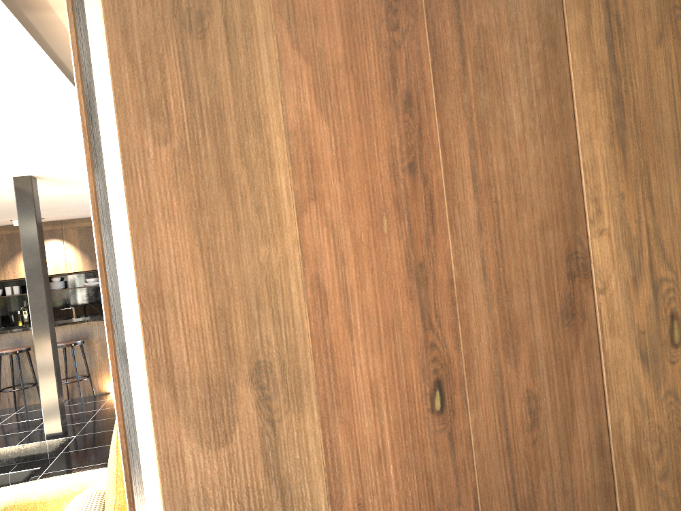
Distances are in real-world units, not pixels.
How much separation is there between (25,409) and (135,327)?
24.9 feet

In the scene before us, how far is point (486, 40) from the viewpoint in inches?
47.9

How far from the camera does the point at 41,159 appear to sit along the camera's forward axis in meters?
5.49

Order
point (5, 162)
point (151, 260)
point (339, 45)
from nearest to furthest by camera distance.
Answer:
point (151, 260), point (339, 45), point (5, 162)

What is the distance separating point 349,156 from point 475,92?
0.29 metres

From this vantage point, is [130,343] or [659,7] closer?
[130,343]

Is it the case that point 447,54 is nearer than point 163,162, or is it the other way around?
point 163,162

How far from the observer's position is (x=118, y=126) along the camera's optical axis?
1.08 m

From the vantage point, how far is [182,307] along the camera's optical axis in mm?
1099

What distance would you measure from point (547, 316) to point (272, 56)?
0.75 metres

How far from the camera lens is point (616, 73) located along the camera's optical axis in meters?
1.27

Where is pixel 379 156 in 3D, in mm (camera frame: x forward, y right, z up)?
(1172, 75, 191)

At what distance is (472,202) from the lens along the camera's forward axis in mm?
1206

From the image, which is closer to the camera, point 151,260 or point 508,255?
point 151,260

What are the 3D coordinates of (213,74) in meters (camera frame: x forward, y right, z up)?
(1.12, -0.23, 0.33)

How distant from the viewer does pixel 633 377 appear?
1267 millimetres

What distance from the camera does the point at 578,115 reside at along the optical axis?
1253 millimetres

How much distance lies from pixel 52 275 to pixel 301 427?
11.3m

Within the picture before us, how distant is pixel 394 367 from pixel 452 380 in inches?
4.9

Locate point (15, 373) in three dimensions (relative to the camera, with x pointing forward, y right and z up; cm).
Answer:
(799, -431, -157)

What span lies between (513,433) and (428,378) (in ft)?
0.71

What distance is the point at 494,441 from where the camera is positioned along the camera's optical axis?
121 cm

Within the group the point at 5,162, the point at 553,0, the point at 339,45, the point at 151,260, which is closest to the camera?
the point at 151,260
